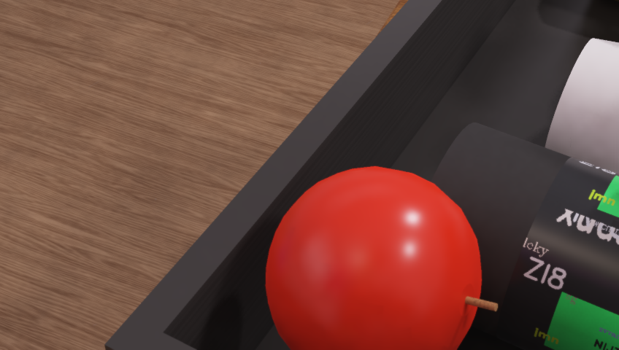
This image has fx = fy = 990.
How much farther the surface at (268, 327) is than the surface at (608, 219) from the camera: 5.4cm.
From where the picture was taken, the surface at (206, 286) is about 33.0cm away.
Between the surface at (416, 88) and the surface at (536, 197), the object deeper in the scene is the surface at (416, 88).
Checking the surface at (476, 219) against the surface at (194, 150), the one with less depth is the surface at (476, 219).
